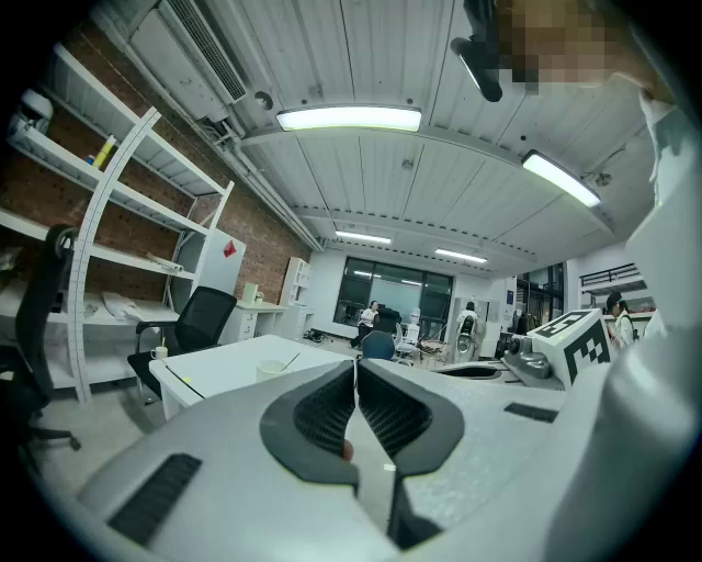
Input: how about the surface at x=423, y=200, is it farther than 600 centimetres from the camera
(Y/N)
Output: N.
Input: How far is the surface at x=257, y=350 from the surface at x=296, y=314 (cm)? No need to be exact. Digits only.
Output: 308
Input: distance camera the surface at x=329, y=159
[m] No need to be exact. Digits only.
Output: 2.00
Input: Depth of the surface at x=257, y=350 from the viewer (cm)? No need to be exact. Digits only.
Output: 74
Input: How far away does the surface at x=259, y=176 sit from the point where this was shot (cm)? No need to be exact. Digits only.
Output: 196
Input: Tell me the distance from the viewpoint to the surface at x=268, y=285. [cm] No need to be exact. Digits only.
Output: 336
